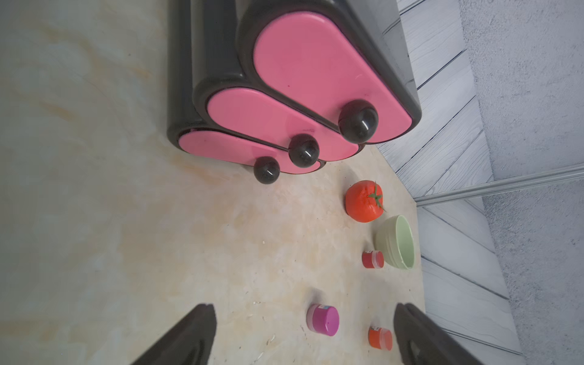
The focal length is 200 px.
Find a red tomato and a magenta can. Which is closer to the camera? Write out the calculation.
Red tomato: pixel (363, 196), depth: about 37.3 cm
Magenta can: pixel (321, 314), depth: about 27.3 cm
Compare the depths: 27.3 < 37.3
Closer to the camera: magenta can
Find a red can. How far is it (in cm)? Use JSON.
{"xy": [372, 257], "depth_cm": 41.2}
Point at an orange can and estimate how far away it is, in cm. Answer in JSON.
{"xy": [380, 335], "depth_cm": 36.9}
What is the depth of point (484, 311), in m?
0.609
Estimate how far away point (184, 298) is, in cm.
18.0
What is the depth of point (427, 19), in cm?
38.2
